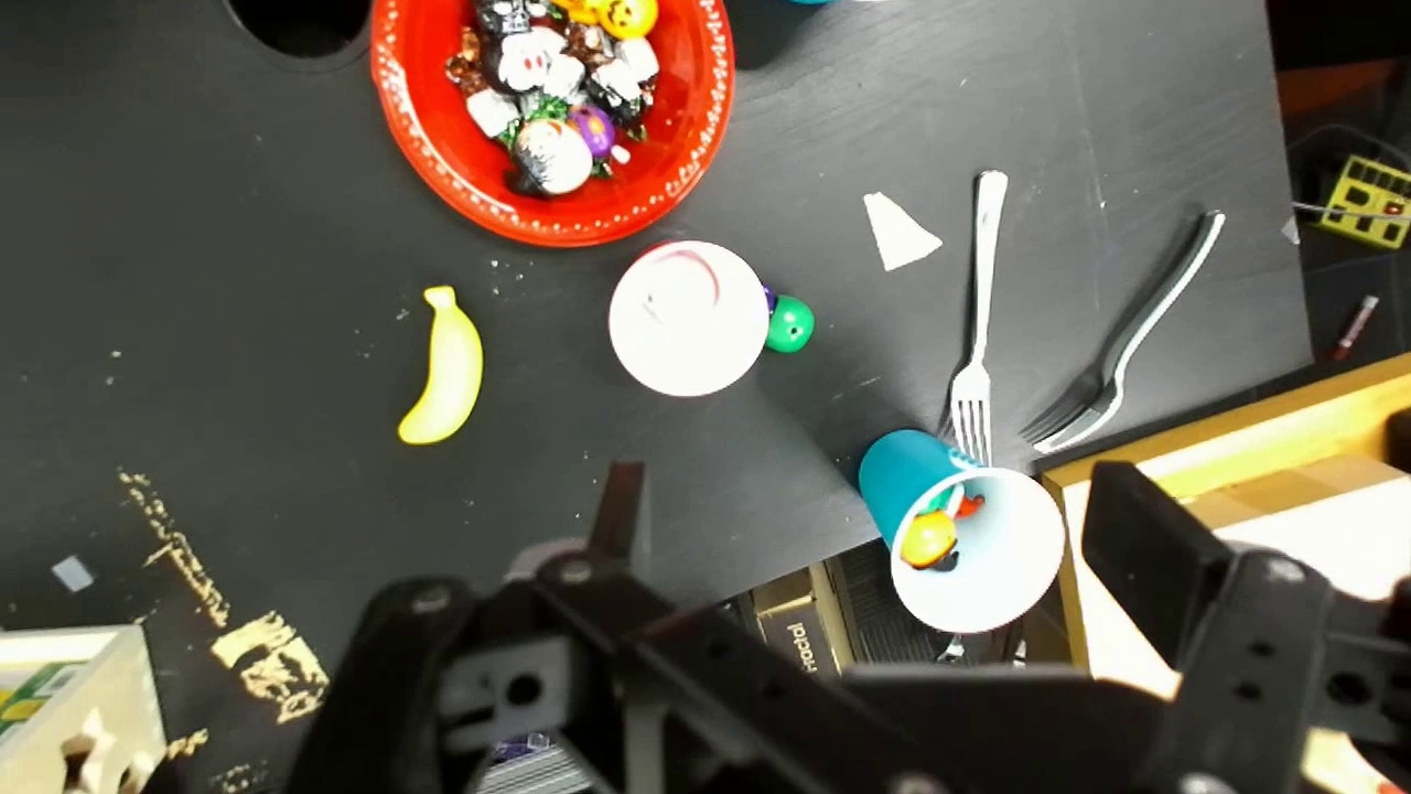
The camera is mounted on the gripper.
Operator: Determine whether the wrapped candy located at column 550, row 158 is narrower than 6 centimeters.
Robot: Yes.
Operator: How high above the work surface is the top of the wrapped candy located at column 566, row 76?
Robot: 3.5 centimeters.
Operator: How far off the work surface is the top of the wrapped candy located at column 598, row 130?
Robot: 5.2 centimeters.
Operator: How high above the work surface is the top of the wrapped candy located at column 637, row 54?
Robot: 2.4 centimeters.
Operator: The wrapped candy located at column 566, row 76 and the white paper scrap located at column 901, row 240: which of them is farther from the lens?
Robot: The white paper scrap.
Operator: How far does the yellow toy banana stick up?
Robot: 2.8 centimeters.
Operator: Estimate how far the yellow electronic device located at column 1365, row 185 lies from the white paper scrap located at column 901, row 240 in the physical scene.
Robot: 130.9 centimeters.
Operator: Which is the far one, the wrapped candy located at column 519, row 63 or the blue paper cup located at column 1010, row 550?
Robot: The blue paper cup.
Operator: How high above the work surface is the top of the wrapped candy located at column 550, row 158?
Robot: 6.2 centimeters.
